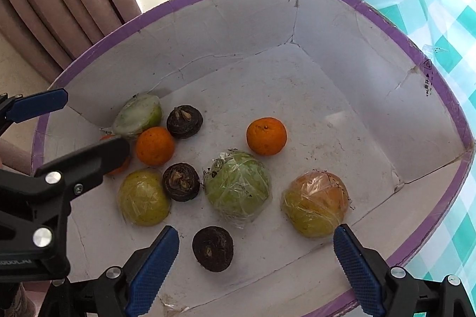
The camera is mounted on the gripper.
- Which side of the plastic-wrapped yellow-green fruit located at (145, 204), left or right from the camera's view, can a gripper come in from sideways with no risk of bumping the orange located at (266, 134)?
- left
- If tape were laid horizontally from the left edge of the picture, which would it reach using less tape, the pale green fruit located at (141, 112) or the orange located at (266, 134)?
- the pale green fruit
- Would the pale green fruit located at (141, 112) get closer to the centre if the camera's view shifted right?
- no
